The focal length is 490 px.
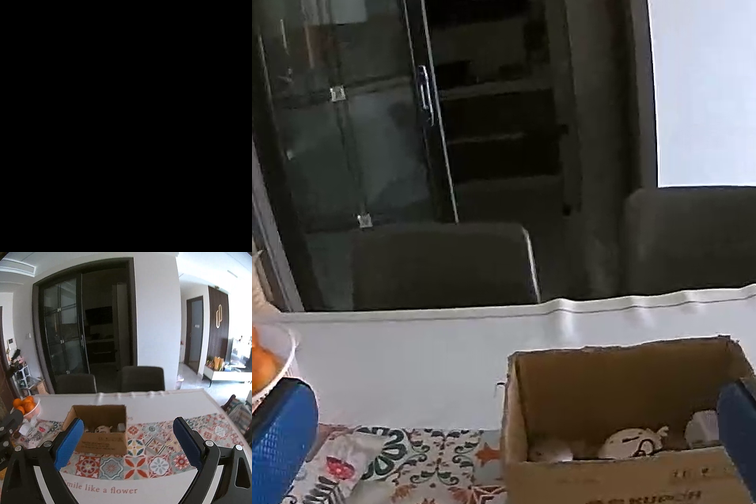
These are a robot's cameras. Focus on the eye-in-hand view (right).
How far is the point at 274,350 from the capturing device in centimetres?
71.7

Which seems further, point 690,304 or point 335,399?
point 690,304

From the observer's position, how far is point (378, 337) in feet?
2.65

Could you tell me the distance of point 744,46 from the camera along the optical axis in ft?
4.35

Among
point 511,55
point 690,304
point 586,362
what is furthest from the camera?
point 511,55

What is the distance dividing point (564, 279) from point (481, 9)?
1253 mm

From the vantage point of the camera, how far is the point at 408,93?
5.333 ft

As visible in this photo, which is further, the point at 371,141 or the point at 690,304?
the point at 371,141

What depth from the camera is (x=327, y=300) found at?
2068mm

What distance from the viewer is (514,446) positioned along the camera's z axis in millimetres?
415

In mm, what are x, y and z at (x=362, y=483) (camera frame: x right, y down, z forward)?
(-172, 280, 526)

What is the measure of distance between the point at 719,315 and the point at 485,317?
394 mm

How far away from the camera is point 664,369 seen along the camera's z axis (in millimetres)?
479

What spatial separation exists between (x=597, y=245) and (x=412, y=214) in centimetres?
74.4

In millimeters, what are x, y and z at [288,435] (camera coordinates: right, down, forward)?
(-50, 42, 99)

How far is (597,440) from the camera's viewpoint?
1.751 ft

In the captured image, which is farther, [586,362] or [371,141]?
[371,141]

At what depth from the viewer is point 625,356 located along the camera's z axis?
47.5 centimetres

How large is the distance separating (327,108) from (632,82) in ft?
3.60

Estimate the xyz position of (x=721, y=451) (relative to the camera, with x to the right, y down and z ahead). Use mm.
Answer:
(171, 159, 335)

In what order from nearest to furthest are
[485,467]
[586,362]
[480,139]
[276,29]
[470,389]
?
1. [586,362]
2. [485,467]
3. [470,389]
4. [276,29]
5. [480,139]

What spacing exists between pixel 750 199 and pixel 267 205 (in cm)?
173.0

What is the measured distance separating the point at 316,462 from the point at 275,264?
1.58 metres
